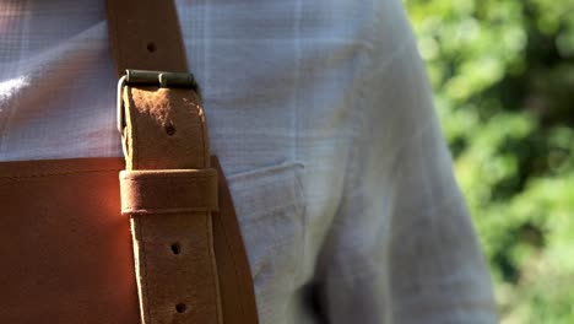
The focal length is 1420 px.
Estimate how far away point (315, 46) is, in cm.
87.8
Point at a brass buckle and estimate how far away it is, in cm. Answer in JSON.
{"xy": [151, 81], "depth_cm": 79.1}
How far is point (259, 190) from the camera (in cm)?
83.7
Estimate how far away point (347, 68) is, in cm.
89.4
